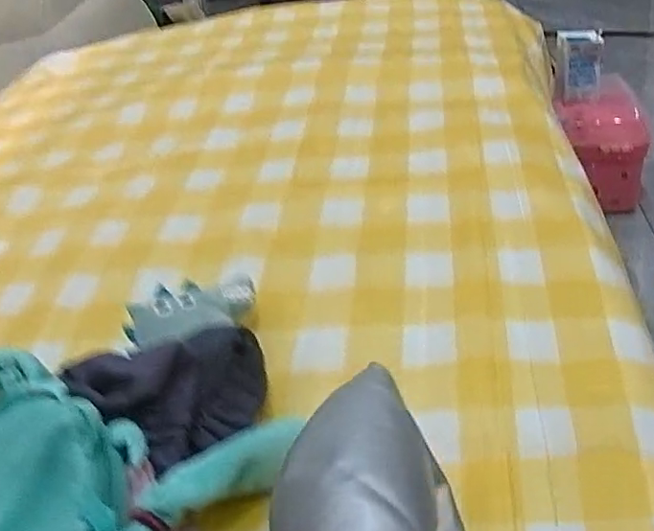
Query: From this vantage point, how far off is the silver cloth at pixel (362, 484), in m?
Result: Around 0.122 metres.
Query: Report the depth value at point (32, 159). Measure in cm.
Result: Around 63.5 centimetres.
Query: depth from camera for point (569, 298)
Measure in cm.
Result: Around 37.3 centimetres.
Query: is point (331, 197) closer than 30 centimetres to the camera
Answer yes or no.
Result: No.
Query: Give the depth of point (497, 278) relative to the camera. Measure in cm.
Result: Around 39.4 centimetres.
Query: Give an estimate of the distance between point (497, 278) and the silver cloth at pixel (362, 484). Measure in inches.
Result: Around 11.3 inches.
